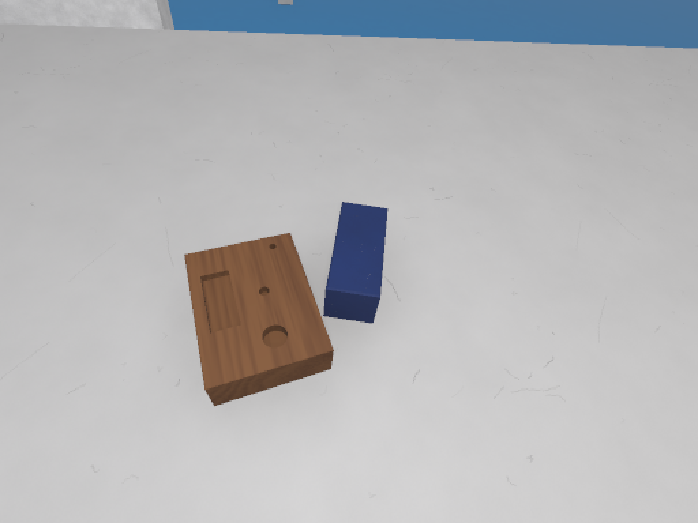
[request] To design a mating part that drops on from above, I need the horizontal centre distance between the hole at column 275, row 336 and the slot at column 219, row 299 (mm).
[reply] Around 40 millimeters
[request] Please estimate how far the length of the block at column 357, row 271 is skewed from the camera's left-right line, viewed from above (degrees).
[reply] Around 83 deg
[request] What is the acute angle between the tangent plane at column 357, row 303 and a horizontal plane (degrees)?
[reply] Around 90 deg
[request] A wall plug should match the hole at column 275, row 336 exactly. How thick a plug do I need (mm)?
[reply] Around 14 millimeters
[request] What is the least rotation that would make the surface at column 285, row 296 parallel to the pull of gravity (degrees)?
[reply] Around 90 deg
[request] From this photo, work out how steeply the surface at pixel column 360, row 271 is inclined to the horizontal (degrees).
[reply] Around 0 deg
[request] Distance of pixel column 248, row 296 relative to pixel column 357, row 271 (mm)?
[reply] Around 66 millimeters
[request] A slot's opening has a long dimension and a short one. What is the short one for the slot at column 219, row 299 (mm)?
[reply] Around 17 millimeters
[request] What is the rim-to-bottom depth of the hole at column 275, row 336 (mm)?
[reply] Around 7 millimeters
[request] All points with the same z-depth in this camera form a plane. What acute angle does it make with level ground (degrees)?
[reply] Around 38 deg
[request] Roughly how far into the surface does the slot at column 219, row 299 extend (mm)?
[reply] Around 5 millimeters
